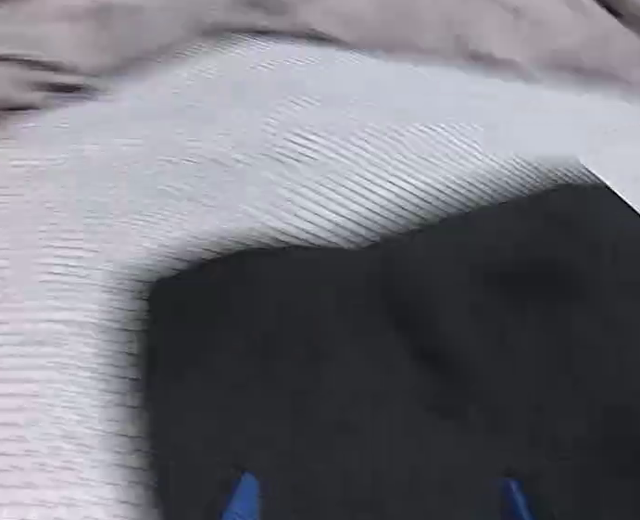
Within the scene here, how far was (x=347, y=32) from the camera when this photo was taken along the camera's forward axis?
603mm

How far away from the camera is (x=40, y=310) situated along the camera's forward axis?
0.26 m

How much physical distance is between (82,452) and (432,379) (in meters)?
0.14

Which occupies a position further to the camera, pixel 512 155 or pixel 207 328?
pixel 512 155

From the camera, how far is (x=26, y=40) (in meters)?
0.47

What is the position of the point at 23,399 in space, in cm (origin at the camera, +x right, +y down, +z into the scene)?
(-12.9, 5.5, 21.7)

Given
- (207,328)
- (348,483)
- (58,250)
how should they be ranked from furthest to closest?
(58,250) → (207,328) → (348,483)

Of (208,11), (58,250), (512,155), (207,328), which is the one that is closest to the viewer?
(207,328)

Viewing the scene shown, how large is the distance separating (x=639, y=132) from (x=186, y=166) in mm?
453

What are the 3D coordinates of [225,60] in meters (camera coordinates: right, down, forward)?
(-0.097, -0.201, 0.548)

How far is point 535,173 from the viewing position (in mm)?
411

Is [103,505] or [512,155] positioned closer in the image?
[103,505]

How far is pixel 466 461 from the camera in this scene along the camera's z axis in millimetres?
177

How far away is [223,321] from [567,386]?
141 mm

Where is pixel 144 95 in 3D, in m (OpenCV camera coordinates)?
(-0.155, -0.147, 0.476)

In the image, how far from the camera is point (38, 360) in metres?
0.23

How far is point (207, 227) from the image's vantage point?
0.33 metres

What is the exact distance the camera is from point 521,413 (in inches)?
7.61

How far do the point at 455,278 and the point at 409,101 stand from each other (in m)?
0.29

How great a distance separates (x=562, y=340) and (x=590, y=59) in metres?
0.53

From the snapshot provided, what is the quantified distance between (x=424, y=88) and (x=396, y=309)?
0.35 m

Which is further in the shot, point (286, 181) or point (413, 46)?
point (413, 46)

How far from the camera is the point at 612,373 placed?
208 mm
